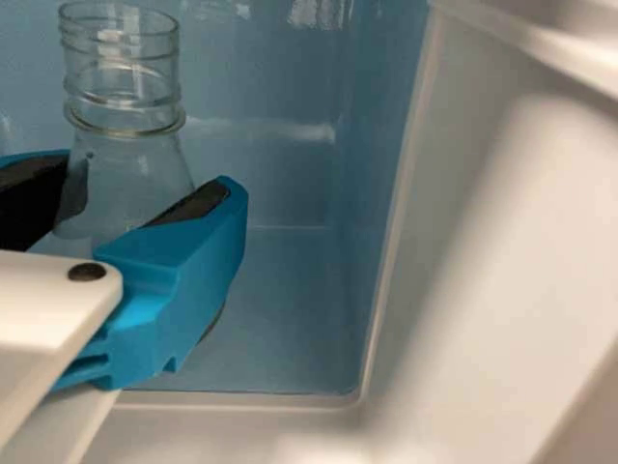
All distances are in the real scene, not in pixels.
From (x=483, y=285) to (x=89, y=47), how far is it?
0.095m

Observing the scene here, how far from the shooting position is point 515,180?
2.91 inches

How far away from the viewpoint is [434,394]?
10.3cm

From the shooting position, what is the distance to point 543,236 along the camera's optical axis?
0.073 meters

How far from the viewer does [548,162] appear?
69mm

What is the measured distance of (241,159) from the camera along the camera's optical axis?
0.232m

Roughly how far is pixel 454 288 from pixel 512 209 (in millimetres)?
22

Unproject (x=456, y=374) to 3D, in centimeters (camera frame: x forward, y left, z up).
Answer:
(9.6, -3.3, -3.2)

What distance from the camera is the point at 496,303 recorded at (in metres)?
0.083

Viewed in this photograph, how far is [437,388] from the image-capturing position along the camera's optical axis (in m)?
0.102

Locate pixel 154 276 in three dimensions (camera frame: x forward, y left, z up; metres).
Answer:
(0.071, 0.026, -0.008)

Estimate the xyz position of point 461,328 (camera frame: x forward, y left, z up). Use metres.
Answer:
(0.090, -0.032, -0.021)

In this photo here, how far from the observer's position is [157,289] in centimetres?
7.1

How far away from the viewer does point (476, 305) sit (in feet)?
0.282
